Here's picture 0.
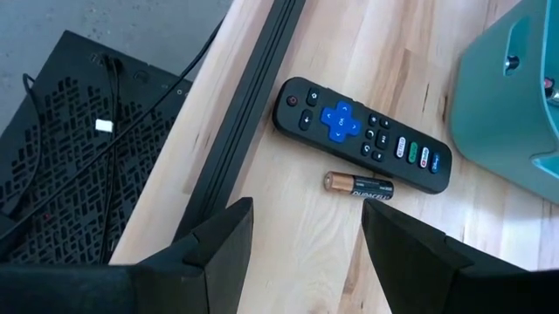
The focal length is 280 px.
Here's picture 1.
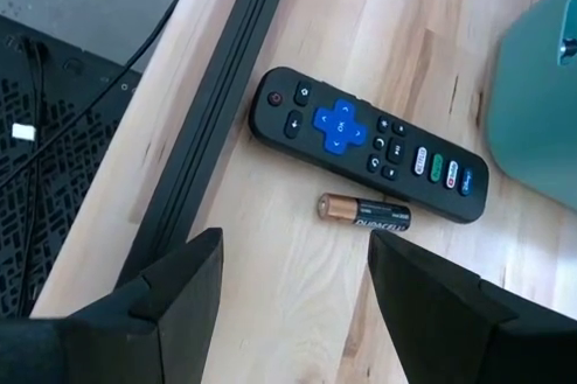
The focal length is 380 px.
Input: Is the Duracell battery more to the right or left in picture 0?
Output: Right.
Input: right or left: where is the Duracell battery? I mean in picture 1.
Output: Right.
